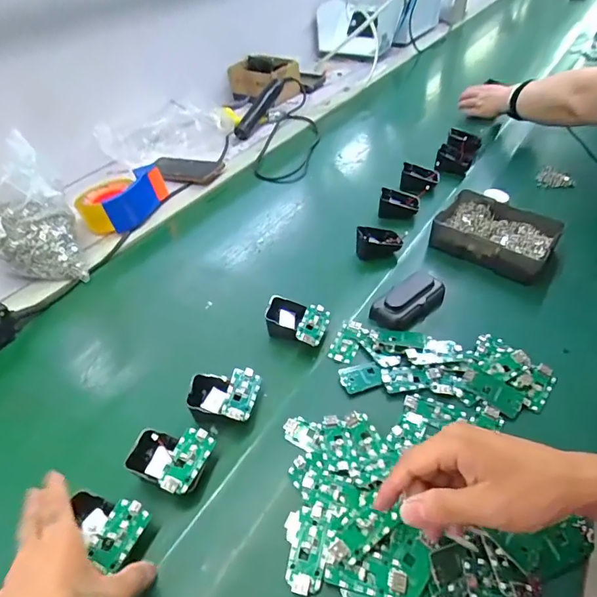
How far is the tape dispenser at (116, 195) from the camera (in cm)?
77.2
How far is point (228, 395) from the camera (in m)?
0.46
